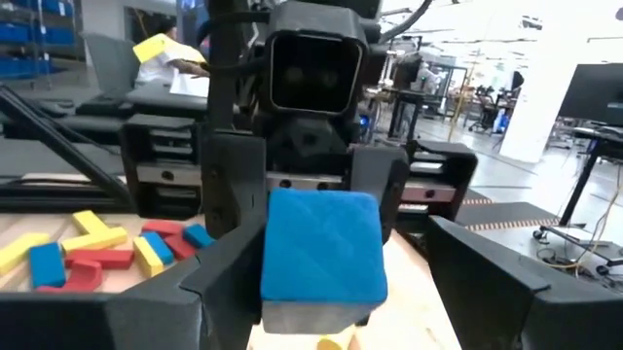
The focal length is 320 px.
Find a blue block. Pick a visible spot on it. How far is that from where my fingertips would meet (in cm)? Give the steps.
Where the fingertips would meet: at (348, 231), depth ≈ 10.9 cm
Blue block: at (323, 288), depth ≈ 7.4 cm
Forward = object depth - fingertip depth = 7.4 - 10.9 = -3.5 cm
Right of the fingertips ≈ -0.9 cm
Down from the fingertips ≈ 0.8 cm
Total distance = √(forward² + right² + down²) = √((-3.5)² + (-0.9)² + 0.8²) = 3.7 cm
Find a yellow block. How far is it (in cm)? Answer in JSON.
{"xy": [14, 253], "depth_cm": 40.2}
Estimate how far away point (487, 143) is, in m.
5.689
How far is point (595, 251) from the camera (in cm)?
263.3
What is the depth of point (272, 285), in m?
0.074
